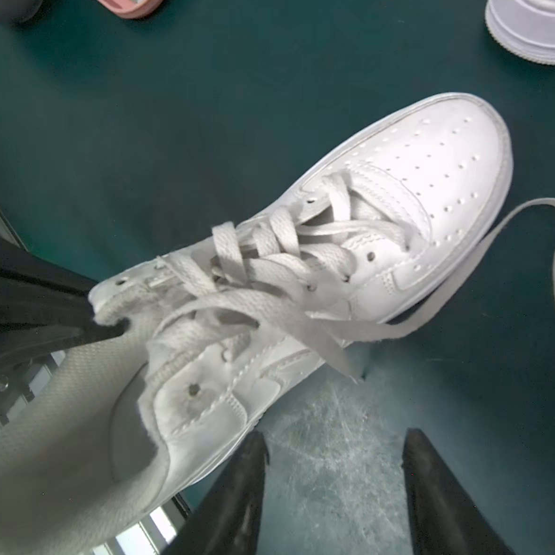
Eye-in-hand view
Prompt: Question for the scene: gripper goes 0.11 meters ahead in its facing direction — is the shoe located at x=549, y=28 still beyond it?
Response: yes

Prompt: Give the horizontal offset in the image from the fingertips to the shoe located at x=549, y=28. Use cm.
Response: right by 11.9 centimeters

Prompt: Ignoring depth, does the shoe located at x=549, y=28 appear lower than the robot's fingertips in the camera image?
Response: no

